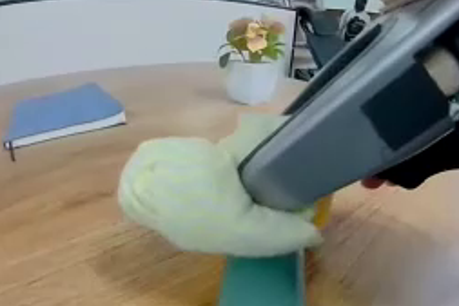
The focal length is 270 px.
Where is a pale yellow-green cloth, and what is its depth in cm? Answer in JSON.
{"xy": [180, 189], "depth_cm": 10.3}
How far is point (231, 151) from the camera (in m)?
0.12
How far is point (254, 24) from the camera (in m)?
0.41
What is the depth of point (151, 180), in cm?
10.4
